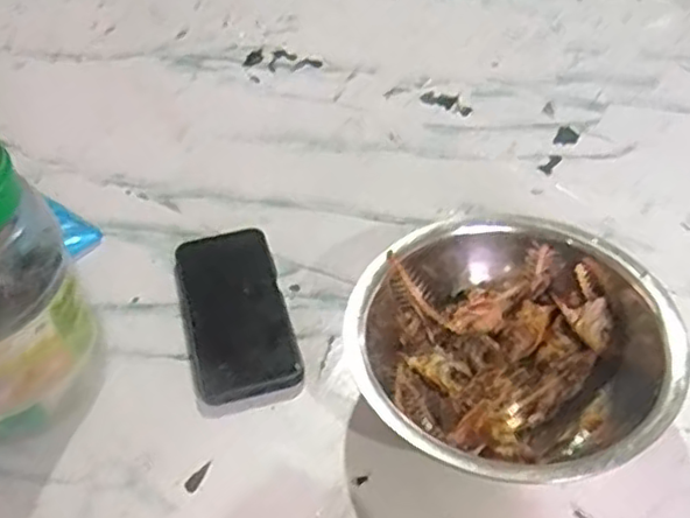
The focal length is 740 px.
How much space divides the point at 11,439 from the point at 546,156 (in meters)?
0.53

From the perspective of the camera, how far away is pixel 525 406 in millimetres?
505

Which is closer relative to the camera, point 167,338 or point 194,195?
point 167,338

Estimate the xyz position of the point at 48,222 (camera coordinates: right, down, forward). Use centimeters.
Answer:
(-19.7, -2.4, 48.6)

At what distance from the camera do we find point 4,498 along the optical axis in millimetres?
497

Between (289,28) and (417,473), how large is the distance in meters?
0.60

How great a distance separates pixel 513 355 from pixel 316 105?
38.7cm

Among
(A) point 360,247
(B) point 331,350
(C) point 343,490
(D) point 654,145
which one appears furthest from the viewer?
(D) point 654,145

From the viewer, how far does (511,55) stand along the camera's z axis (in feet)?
2.80

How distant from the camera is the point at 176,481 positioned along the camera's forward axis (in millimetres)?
498

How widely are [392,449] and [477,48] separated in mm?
527

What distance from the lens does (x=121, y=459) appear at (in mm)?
506

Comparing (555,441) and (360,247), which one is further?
(360,247)

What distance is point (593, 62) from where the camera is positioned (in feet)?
2.77

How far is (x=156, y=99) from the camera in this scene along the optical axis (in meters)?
0.82

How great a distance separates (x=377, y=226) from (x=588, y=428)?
253 millimetres

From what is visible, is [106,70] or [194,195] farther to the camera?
[106,70]

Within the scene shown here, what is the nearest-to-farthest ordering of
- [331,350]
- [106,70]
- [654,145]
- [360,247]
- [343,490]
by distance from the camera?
[343,490] < [331,350] < [360,247] < [654,145] < [106,70]

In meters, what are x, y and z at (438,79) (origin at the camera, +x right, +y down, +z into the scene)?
(0.104, -0.198, 0.824)

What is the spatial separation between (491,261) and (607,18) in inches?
19.94

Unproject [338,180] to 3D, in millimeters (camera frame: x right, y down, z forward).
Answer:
(-6, -76, 719)

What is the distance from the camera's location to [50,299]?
477 mm

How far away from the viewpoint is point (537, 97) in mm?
798
